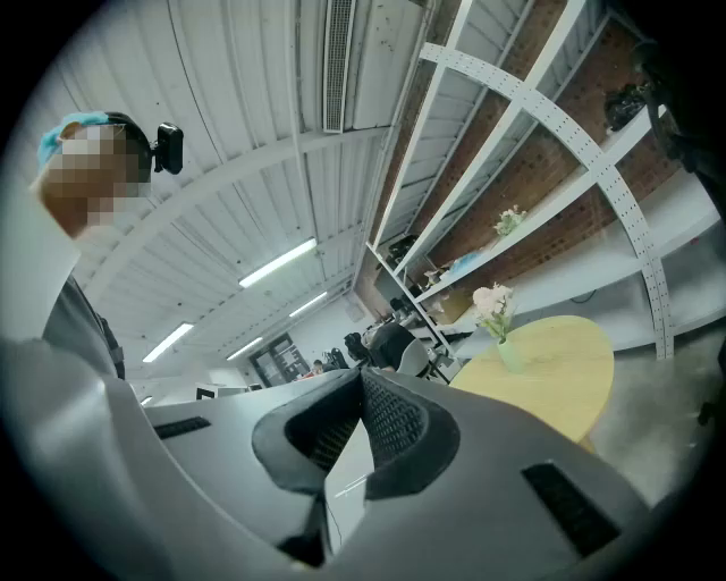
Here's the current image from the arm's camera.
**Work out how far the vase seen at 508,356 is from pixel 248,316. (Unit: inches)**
About 181.0 in, straight-line.

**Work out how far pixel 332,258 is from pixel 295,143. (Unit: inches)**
About 117.6 in, straight-line.

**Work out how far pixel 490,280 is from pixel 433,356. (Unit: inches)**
About 49.0 in, straight-line.

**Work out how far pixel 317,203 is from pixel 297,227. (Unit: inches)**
About 18.1 in, straight-line.

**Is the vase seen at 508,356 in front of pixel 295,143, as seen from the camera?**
yes

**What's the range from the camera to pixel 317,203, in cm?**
Depth: 226.5 cm.

